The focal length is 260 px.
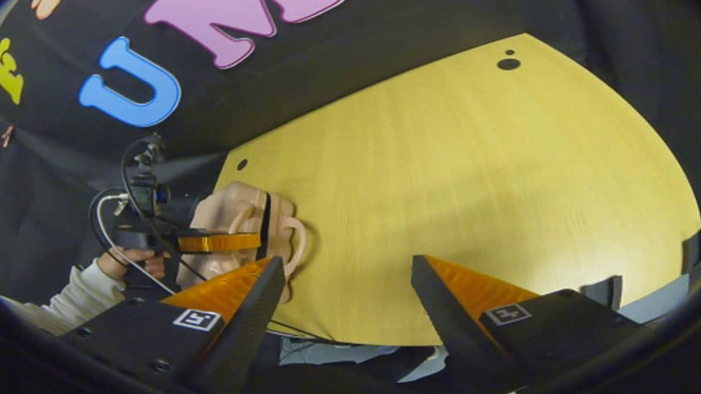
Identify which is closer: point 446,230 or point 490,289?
point 490,289

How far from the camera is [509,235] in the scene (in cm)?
30.4

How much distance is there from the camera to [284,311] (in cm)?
44.0

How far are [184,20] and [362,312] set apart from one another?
0.755 meters

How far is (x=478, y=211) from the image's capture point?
34.7 cm

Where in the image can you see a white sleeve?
(79, 289)

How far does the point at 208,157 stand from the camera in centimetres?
85.1

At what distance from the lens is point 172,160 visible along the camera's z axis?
0.786 m

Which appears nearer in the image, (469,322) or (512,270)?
(469,322)

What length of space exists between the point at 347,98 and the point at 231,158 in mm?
513

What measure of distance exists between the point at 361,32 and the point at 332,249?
533 millimetres

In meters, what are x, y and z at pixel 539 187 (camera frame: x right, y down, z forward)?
(0.282, -0.009, 0.303)

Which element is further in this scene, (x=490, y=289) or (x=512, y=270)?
(x=512, y=270)

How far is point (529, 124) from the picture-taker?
351mm

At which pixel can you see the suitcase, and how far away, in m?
(235,209), 0.443 m

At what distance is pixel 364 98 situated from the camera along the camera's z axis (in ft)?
2.076

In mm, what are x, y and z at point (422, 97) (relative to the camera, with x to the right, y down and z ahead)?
(164, -247, 520)

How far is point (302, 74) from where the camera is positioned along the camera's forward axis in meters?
0.580

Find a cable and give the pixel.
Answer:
[103,221]

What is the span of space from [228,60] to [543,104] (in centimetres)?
70.7
